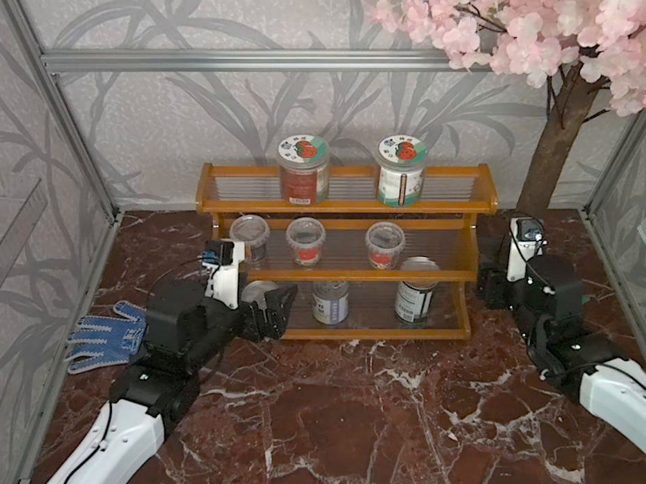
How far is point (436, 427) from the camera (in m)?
0.893
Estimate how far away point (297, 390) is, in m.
0.941
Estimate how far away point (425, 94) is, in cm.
104.9
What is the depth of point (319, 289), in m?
0.963
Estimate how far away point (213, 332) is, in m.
0.660
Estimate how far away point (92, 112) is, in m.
1.066
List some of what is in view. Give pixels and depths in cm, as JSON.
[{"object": "purple flower seed can", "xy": [331, 302], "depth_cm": 95.7}]
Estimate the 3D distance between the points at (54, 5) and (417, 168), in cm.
70.0
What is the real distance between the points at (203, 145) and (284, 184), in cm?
40.5
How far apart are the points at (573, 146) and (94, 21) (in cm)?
88.6
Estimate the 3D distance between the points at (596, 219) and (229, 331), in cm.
101.0
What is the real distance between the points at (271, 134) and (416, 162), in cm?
43.9
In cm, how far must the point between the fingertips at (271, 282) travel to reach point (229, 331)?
12.6
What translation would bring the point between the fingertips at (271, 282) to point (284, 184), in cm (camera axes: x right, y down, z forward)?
1.6, -15.5, 3.2
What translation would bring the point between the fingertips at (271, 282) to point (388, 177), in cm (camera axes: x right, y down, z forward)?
18.0, -16.3, 0.9
